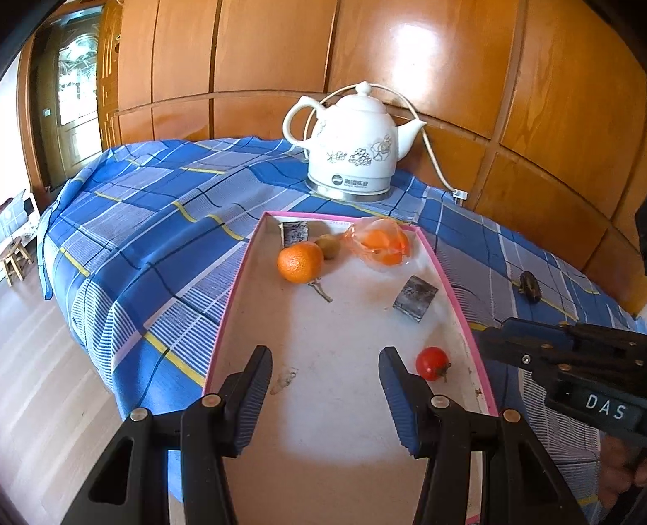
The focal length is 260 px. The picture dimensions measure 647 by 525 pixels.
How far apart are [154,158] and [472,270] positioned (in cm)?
76.5

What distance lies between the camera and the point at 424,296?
0.648ft

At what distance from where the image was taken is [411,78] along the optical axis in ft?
1.335

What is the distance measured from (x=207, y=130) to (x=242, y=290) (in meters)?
0.732

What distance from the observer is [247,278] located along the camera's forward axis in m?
0.218

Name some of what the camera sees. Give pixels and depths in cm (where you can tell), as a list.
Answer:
- red tomato (432, 362): 15.9 cm
- white kettle (351, 149): 35.1 cm
- kiwi (328, 245)

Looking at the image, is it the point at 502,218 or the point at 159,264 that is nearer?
the point at 159,264

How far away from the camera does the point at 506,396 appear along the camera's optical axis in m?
0.148

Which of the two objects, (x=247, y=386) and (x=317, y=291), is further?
(x=317, y=291)

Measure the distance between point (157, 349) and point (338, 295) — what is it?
0.168 meters

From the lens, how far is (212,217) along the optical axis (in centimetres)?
29.5

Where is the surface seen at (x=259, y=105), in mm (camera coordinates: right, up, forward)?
(-170, 431, 581)

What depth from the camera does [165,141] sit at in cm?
64.2

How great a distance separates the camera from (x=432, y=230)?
35.6 centimetres

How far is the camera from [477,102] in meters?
0.373

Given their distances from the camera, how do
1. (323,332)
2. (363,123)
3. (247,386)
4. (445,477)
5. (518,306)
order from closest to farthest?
(445,477), (247,386), (323,332), (518,306), (363,123)

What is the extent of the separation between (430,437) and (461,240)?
35.6cm

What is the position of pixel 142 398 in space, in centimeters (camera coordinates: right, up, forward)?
(-14.0, -10.0, 13.7)
